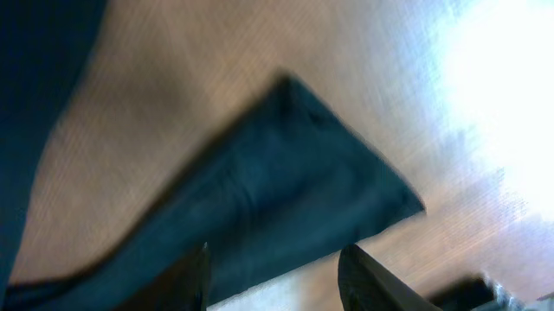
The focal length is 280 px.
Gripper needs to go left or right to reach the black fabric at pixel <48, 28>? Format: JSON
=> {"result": "left"}
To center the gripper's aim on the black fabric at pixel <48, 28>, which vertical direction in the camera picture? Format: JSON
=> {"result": "up"}
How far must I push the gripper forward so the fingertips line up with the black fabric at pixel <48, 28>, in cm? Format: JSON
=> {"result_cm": 8.5}
